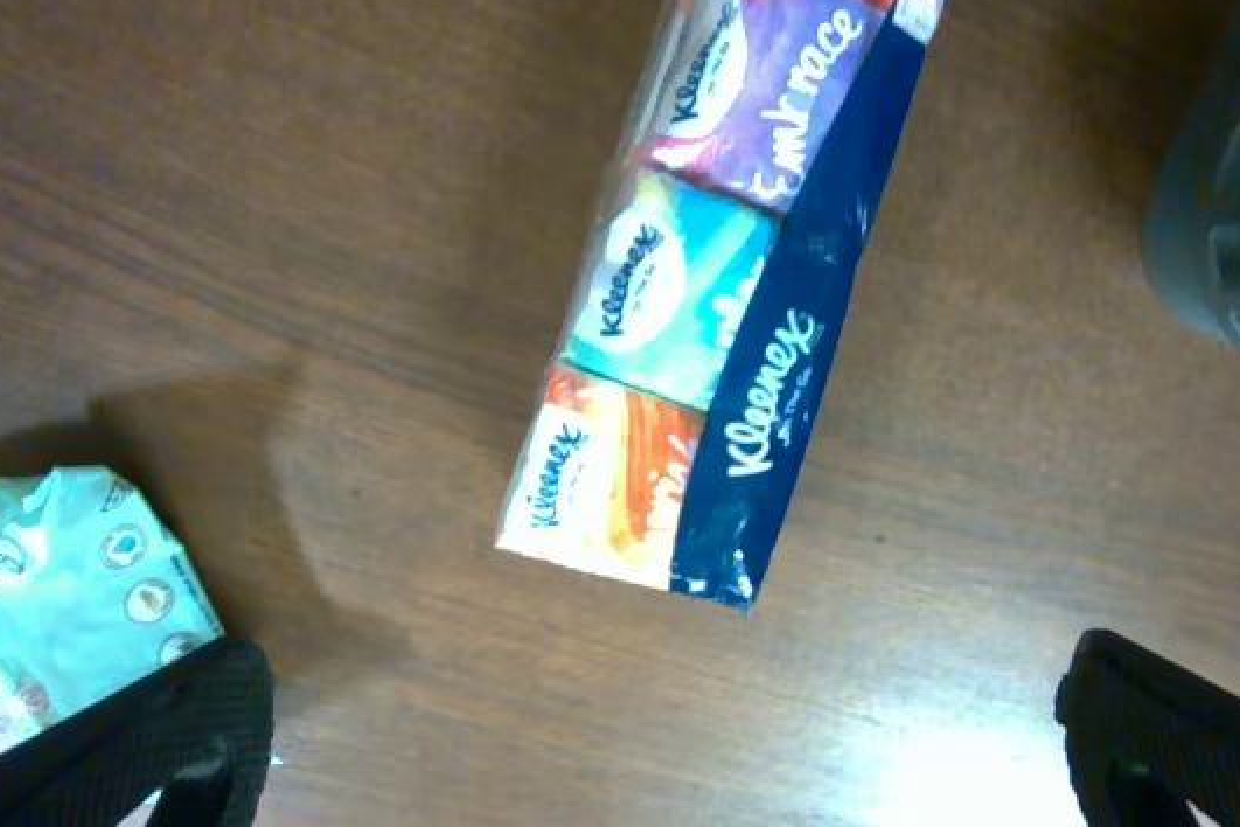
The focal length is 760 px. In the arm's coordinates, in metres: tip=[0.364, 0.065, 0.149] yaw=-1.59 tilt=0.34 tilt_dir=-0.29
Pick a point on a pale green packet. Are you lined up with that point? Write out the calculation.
Pale green packet: at (78, 596)
Spot straight below the gripper: (655, 486)
Offset right in the image ~ -0.158 m
Offset up in the image ~ -0.034 m
Image right, in the arm's axes = (cos(yaw), sin(yaw)) = (cos(-1.59), sin(-1.59)) = (-0.019, -1.000)
Image up, in the arm's axes = (-sin(yaw), cos(yaw)) = (1.000, -0.019)
Move = offset right * image right + offset up * image up = -0.158 * (-0.019, -1.000) + (-0.034) * (1.000, -0.019) = (-0.031, 0.159) m
New position = tip + move = (0.364, 0.065) + (-0.031, 0.159) = (0.333, 0.224) m
Length of the move = sqrt((-0.031)**2 + 0.159**2) = 0.162 m
Lined up (within 0.02 m)? 0.162 >= 0.02, so no
